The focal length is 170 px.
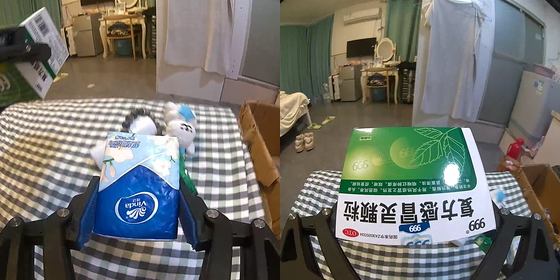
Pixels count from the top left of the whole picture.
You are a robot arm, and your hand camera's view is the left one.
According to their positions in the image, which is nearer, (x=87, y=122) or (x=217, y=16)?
(x=87, y=122)

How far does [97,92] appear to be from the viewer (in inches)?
63.83

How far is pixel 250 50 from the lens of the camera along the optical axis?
105.3 cm

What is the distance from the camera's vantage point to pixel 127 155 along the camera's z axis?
0.110 m

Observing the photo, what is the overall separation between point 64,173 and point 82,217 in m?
0.180

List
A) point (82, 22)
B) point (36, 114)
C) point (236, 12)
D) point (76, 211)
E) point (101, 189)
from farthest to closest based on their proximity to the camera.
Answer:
1. point (82, 22)
2. point (236, 12)
3. point (36, 114)
4. point (101, 189)
5. point (76, 211)

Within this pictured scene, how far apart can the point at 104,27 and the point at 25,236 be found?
2.752 meters

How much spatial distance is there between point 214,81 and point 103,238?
1469 millimetres

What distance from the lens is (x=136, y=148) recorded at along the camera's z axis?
0.112 m

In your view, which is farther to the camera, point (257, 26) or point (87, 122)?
point (257, 26)

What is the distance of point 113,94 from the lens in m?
1.566

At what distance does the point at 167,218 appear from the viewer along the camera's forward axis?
9.1 cm

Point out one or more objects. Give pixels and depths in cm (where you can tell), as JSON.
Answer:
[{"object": "blue Vinda tissue pack", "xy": [138, 188], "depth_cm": 9.9}, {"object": "checked tablecloth", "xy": [28, 150], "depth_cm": 26.3}, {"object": "white plush toy", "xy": [181, 125]}]

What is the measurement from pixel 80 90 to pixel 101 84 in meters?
0.240

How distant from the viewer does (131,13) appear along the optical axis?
206.0 cm

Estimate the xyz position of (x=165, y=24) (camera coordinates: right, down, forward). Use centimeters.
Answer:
(19.9, -88.1, 106.2)

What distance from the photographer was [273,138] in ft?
1.028

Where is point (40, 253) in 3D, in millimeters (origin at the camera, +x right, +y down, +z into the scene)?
(-119, 139, 141)
